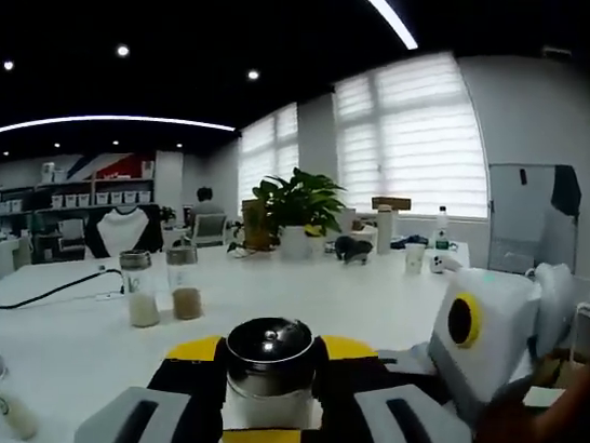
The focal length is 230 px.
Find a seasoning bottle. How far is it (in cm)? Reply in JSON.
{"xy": [134, 262], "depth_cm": 29.7}
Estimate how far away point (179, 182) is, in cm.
491.9
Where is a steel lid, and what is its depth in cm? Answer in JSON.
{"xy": [264, 339], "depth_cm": 10.4}
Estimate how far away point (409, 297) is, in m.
0.420
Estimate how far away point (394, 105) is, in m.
1.878
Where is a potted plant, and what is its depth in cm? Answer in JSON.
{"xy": [303, 206], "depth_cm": 85.3}
